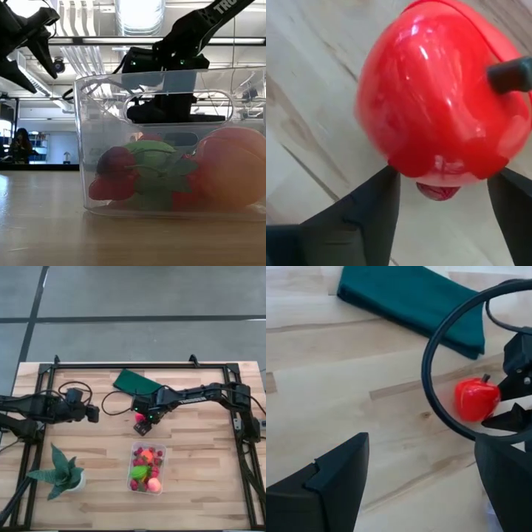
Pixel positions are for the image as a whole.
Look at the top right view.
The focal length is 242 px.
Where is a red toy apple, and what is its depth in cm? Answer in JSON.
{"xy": [445, 96], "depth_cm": 5.8}
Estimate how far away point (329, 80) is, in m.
0.116
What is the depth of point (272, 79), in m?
0.121
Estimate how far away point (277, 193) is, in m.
0.135
